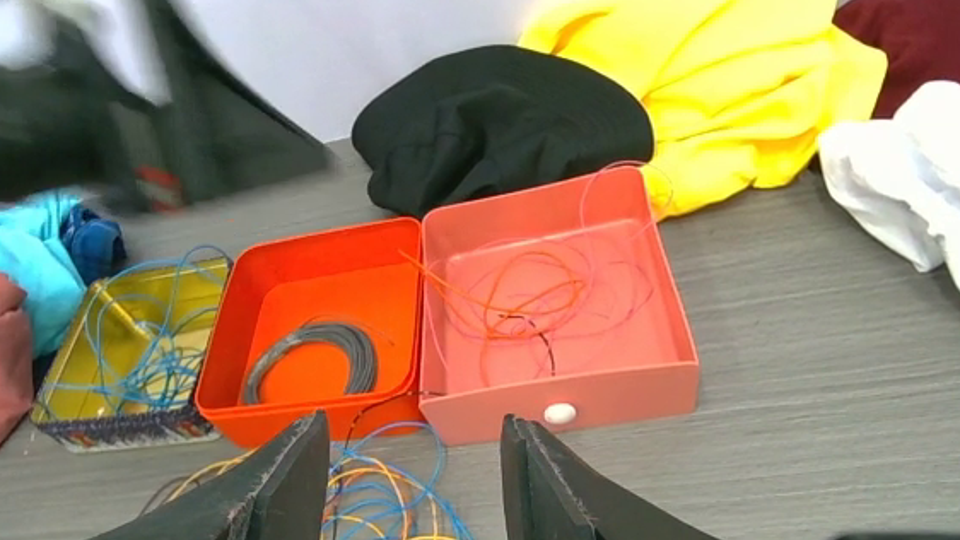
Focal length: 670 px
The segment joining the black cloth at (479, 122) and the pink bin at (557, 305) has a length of 7.7 in.
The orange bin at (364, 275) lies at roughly 25.1 in from the camera.
